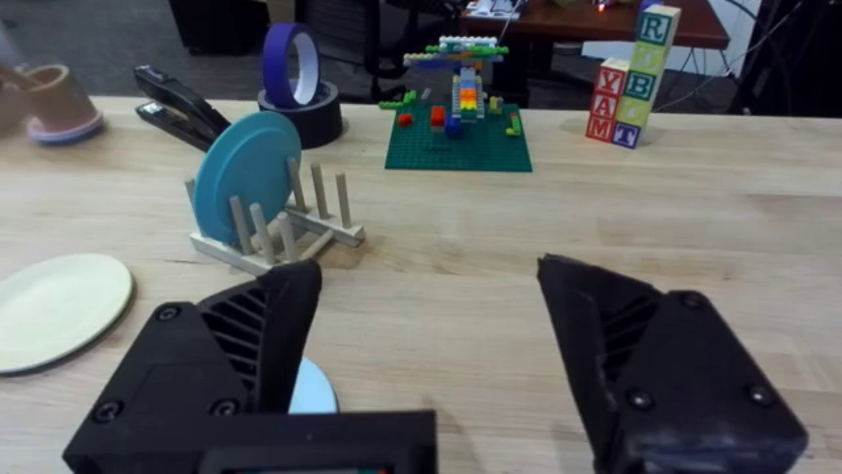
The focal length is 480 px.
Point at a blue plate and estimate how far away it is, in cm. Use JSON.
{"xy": [244, 165], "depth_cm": 36.5}
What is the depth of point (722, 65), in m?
2.52
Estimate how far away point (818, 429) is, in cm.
29.7
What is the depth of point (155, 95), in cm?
57.2
